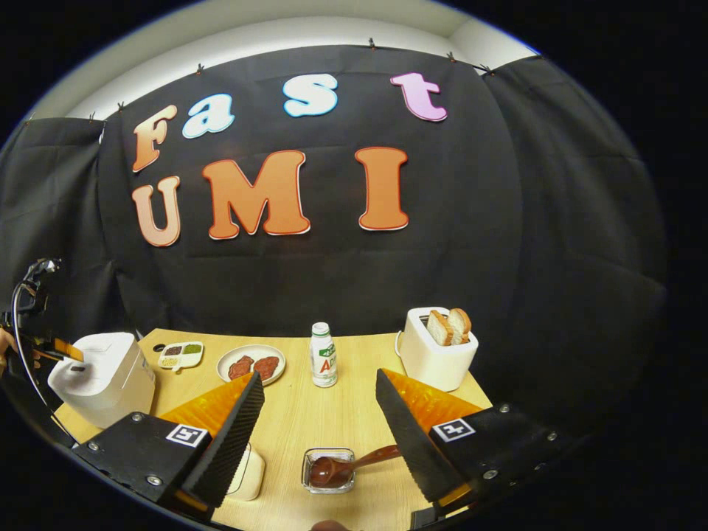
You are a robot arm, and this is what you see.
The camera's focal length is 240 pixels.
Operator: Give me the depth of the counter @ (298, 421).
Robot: 15.1 in.
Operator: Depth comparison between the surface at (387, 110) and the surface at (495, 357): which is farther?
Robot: That's the surface at (495, 357).
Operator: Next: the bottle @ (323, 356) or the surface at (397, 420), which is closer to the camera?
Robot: That's the surface at (397, 420).
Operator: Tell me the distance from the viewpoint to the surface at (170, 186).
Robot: It's roughly 25.0 in from the lens.
